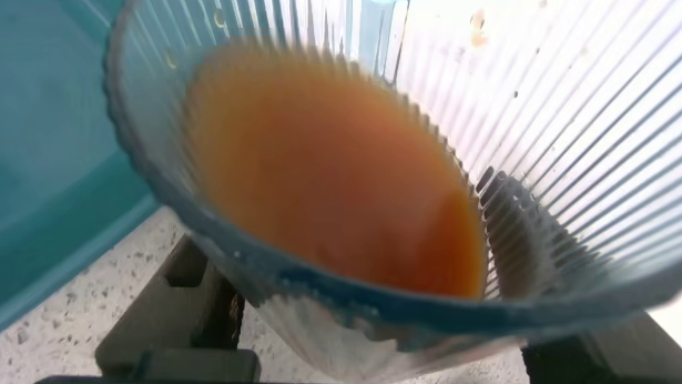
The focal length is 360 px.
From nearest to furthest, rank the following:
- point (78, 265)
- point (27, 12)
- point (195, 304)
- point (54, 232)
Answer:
point (195, 304) < point (78, 265) < point (54, 232) < point (27, 12)

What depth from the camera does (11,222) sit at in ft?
0.501

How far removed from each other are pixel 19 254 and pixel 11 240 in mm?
16

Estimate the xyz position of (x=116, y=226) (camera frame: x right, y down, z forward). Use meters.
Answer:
(-0.068, 0.011, 0.109)

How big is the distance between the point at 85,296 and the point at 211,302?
130mm

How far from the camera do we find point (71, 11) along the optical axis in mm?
182

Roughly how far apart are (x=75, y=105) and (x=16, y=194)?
5.0cm

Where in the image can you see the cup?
(567, 159)

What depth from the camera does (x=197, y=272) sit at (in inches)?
3.15

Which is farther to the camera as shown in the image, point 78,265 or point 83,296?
point 83,296

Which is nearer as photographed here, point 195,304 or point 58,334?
point 195,304

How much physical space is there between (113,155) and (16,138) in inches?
1.50

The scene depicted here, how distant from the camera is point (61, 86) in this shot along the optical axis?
17.6 cm

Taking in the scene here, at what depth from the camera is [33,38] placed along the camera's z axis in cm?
17.5

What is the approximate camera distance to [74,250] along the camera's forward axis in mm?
103

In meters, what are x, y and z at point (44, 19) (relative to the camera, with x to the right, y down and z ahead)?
(-0.147, -0.085, 0.178)

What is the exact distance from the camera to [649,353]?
0.063m

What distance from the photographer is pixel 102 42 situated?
7.36 inches
